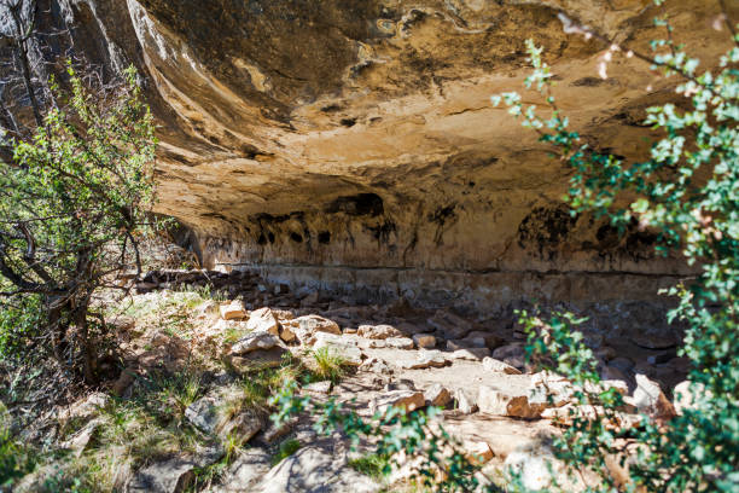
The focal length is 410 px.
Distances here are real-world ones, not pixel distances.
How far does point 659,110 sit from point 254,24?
8.09 ft

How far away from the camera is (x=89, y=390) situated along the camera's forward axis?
3.00m

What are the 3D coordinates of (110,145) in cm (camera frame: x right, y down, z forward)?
(-200, -78, 321)

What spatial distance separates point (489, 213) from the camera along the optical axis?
5012mm

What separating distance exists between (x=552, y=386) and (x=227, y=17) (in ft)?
10.5

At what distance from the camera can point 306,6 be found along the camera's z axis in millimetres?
2613

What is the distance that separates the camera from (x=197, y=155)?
16.4 feet

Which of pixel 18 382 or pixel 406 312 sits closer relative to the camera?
pixel 18 382

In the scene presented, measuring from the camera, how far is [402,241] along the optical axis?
5871 millimetres

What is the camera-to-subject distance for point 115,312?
4438 mm

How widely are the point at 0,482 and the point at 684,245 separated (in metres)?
4.91

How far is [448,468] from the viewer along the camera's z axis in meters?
1.50

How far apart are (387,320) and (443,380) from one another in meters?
1.84

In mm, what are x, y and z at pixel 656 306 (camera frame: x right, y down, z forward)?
(2642, 551, 3814)

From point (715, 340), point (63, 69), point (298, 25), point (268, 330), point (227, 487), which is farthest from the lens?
point (63, 69)

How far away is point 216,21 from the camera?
9.14ft

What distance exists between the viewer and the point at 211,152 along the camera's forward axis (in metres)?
4.88

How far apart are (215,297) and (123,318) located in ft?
4.71

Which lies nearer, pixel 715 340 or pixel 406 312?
pixel 715 340

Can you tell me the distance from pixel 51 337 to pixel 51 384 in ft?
1.11

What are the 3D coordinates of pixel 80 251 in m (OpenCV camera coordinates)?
(-2.10, 0.04, 3.00)

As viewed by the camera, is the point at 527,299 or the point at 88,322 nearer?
the point at 88,322

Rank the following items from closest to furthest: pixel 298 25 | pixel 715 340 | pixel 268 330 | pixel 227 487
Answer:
pixel 715 340 < pixel 227 487 < pixel 298 25 < pixel 268 330
